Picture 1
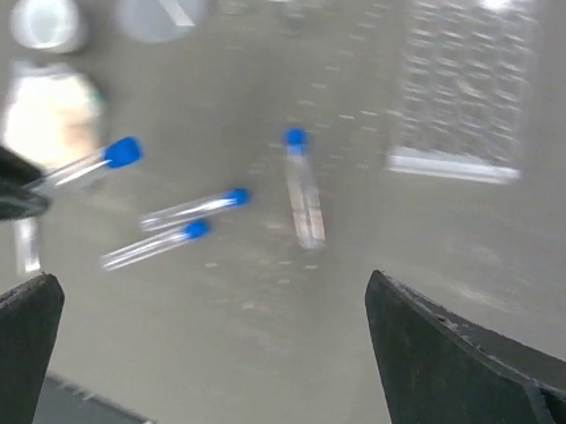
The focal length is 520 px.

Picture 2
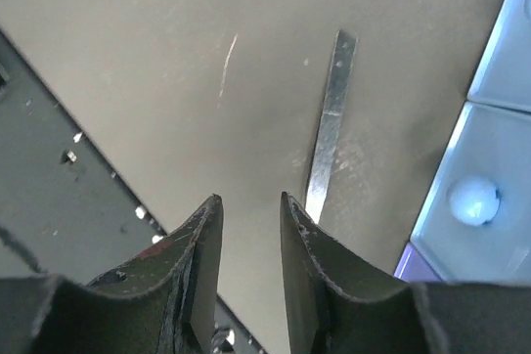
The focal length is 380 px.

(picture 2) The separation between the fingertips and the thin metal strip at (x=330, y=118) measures 55 millimetres.
